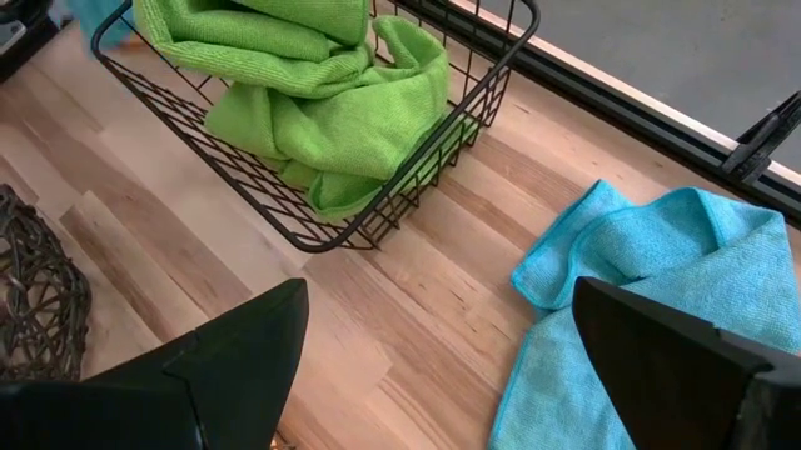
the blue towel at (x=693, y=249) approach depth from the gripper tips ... 6.6 in
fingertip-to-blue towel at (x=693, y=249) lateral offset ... 7.6 in right
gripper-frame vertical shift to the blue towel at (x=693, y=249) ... 2.4 in down
